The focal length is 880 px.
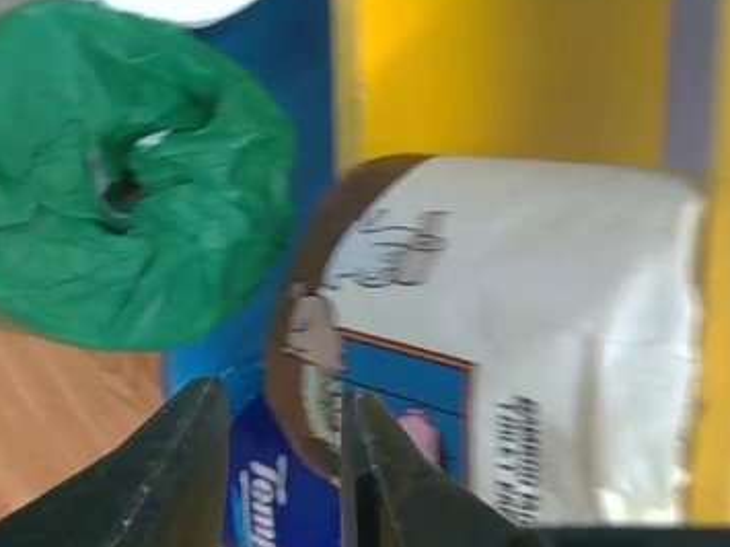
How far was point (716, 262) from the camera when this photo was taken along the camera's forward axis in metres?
0.213

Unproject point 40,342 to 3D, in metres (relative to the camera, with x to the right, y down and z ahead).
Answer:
(-0.141, 0.030, 0.375)

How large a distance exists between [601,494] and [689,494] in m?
0.042

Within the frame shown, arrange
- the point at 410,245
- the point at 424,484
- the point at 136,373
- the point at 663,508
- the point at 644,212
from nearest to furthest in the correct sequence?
the point at 424,484 < the point at 663,508 < the point at 644,212 < the point at 410,245 < the point at 136,373

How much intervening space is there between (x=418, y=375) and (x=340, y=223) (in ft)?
0.197

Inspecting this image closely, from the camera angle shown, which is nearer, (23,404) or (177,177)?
(177,177)

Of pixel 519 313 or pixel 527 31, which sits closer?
pixel 519 313

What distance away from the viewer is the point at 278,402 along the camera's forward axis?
0.274 metres

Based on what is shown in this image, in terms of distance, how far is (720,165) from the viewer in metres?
0.209

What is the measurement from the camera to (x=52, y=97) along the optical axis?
0.245 metres

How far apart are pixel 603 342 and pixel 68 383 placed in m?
0.267

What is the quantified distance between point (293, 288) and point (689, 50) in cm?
34.0

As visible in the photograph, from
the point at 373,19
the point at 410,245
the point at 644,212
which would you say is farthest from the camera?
the point at 373,19

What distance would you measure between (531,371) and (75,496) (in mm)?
136

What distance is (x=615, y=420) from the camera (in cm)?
19.2

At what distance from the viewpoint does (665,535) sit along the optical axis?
3.5 cm

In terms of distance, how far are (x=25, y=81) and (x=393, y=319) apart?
0.122 meters

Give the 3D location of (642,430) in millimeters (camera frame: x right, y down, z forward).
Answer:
(59, 34, 190)

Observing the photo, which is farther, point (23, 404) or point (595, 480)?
point (23, 404)

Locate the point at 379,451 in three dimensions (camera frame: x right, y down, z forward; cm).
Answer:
(0.2, 2.2, 10.7)

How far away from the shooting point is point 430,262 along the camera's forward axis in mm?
238

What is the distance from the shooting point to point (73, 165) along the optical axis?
0.249m

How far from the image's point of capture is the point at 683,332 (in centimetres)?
19.8
